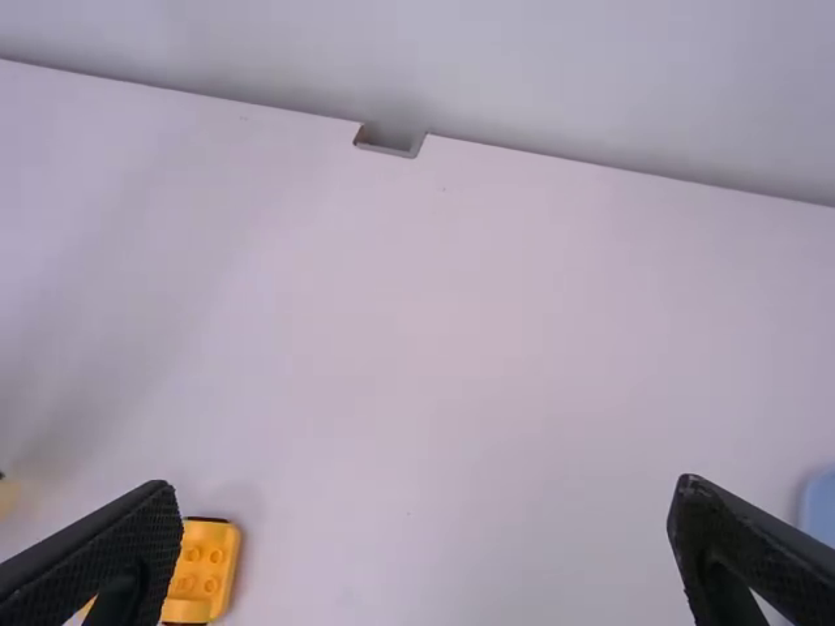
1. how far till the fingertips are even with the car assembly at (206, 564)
14.4 cm or so.
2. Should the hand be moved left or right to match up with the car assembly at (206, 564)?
My answer: left.
